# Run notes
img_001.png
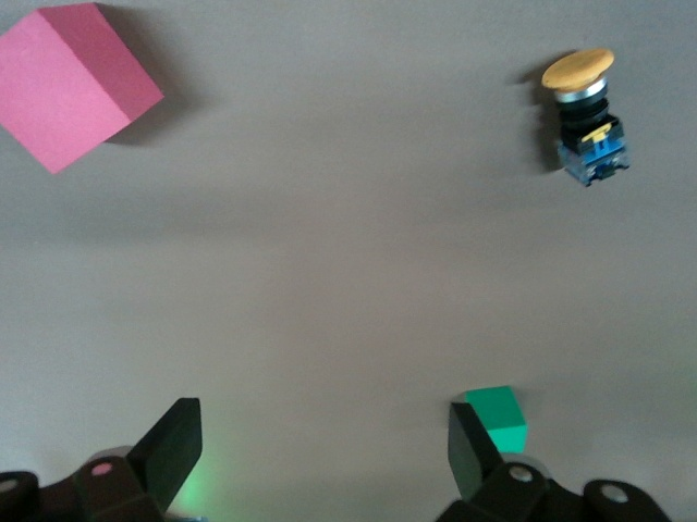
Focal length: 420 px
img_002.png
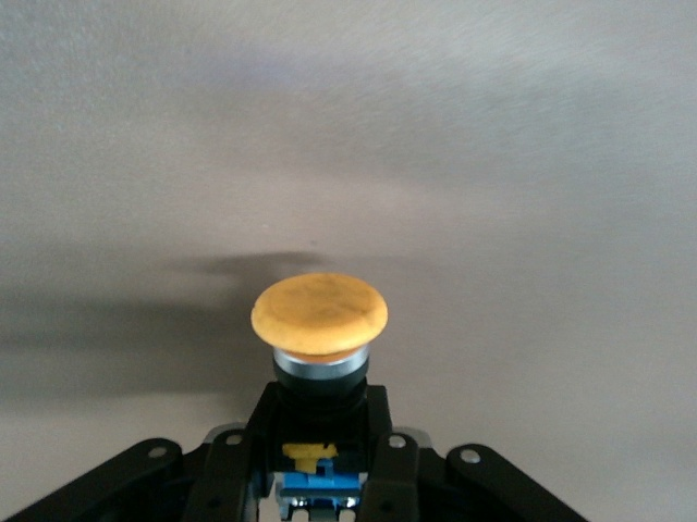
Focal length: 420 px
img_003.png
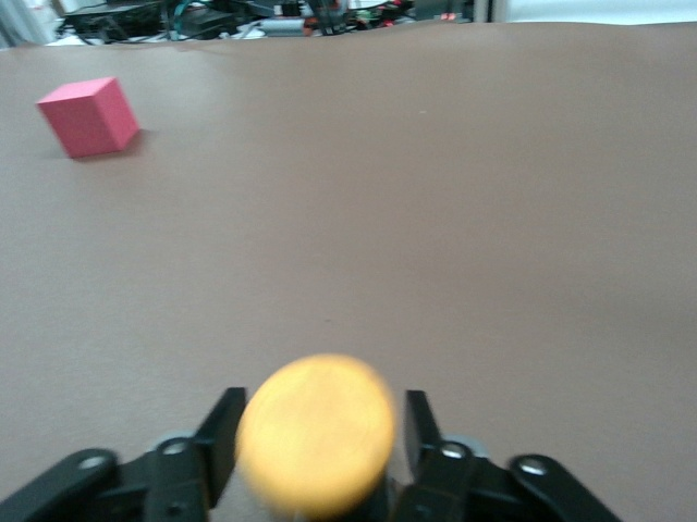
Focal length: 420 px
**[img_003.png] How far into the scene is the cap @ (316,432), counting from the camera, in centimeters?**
11.9 cm from the camera.

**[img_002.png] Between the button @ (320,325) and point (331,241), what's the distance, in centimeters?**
It's about 4.6 cm.

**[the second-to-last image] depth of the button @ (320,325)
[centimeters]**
11.4 cm.

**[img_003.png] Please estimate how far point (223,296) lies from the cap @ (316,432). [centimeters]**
Approximately 15.2 cm.

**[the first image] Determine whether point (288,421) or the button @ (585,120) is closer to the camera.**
The nearer one is the button @ (585,120).

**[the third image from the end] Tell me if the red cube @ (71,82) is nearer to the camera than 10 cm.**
no

